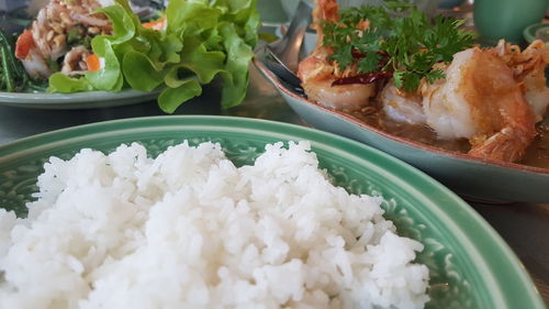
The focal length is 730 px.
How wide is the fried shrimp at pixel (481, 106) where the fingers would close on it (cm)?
It's about 5 cm across.
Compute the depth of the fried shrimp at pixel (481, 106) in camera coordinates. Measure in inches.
Its depth is about 17 in.
